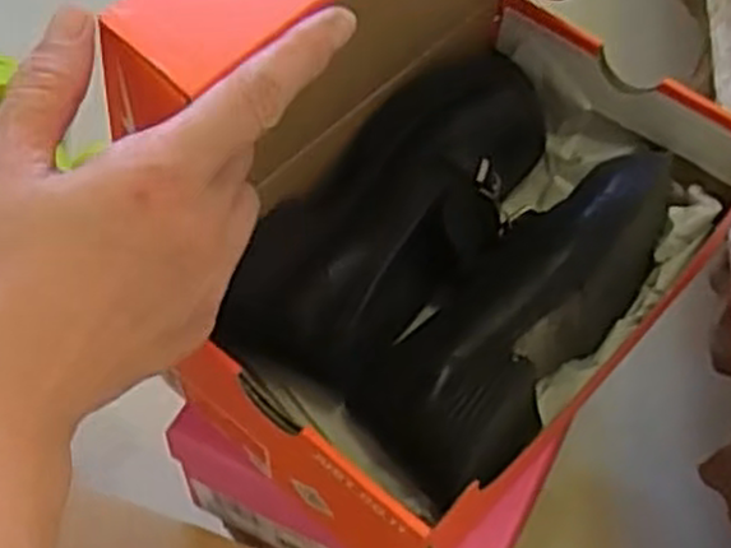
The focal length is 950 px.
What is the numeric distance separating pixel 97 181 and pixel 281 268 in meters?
0.24

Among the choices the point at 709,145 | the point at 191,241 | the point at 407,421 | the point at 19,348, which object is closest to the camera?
the point at 19,348

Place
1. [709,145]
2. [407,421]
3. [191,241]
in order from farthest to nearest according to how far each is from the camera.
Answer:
1. [709,145]
2. [407,421]
3. [191,241]

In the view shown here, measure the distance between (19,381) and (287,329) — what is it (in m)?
0.25

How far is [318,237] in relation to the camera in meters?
0.51

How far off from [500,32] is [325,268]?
20.3 cm

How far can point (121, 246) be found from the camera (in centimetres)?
25.9

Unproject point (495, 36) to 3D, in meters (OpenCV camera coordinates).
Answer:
(0.081, -0.148, 0.602)

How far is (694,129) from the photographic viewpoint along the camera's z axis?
53.5cm

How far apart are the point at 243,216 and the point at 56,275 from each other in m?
0.08

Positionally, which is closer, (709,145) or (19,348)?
(19,348)

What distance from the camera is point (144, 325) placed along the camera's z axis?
0.893 ft

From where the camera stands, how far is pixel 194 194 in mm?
267

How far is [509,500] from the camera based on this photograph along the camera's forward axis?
492 millimetres

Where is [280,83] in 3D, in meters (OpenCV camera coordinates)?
(-0.025, -0.056, 0.281)

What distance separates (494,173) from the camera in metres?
0.52

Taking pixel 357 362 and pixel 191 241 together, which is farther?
pixel 357 362

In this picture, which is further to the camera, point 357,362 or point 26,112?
point 357,362

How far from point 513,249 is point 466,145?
62 millimetres

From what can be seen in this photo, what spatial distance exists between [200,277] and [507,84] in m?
0.33

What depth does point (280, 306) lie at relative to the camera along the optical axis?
1.625 feet

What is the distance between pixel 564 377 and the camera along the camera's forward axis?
533mm

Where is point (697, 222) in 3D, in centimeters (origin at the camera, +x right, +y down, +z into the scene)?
(18.6, -2.9, 54.0)
